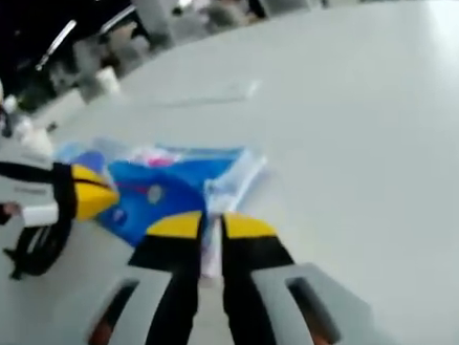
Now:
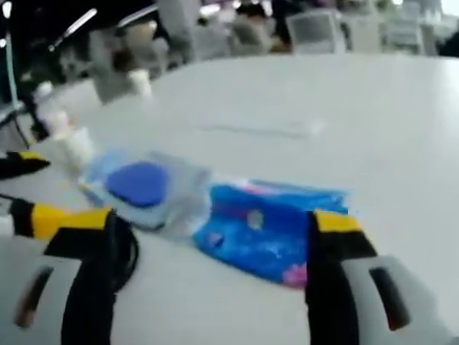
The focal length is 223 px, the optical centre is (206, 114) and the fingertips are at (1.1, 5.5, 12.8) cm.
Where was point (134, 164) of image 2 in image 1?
[82, 154]
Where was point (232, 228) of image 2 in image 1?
[133, 204]
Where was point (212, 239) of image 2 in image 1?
[115, 217]
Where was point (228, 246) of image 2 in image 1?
[131, 223]
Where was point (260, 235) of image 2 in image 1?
[160, 209]
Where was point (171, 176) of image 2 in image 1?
[105, 159]
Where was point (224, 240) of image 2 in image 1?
[127, 217]
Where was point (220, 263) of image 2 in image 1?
[123, 241]
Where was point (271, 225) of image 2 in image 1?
[171, 199]
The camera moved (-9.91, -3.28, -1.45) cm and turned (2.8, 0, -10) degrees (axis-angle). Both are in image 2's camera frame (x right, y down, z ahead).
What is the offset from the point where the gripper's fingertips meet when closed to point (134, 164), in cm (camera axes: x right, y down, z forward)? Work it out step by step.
Same point in image 1: (82, 154)
Lens distortion: too large to triangulate
Depth by eye ≈ 33.0 cm
Right of the camera ≈ -11.3 cm
Down from the camera ≈ 7.7 cm
Offset = (right, down, depth) - fingertips = (-11.3, 7.7, 33.0) - (1.1, 5.5, 12.8) = (-12.4, 2.2, 20.2) cm
If I closed now, would that point be between the fingertips? no
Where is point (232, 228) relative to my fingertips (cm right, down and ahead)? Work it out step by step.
Same point in image 1: (133, 204)
Lens distortion: too large to triangulate
Depth by eye ≈ 19.1 cm
Right of the camera ≈ 2.4 cm
Down from the camera ≈ 10.7 cm
Offset = (right, down, depth) - fingertips = (2.4, 10.7, 19.1) - (1.1, 5.5, 12.8) = (1.3, 5.2, 6.3) cm
If I closed now, would that point be between the fingertips? no
